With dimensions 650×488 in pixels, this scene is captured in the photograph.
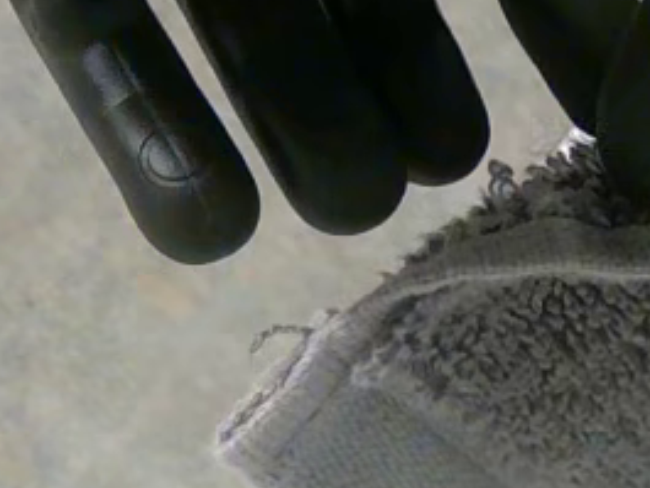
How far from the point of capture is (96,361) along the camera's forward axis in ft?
2.144

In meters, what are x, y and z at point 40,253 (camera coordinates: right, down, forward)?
(-0.178, 0.006, 0.642)

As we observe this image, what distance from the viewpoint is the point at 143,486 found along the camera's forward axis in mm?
667

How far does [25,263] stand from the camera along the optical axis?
2.105 ft

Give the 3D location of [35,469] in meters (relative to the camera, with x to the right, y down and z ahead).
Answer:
(-0.187, 0.148, 0.658)

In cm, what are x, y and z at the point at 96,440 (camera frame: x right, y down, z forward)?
(-14.8, 13.0, 66.0)

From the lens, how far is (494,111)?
25.99 inches

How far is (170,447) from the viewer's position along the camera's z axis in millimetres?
666

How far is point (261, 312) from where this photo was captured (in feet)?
2.169

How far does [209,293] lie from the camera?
0.655 metres

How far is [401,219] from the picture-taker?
0.663m

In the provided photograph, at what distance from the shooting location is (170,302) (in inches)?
25.73

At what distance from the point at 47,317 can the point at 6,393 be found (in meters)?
0.056
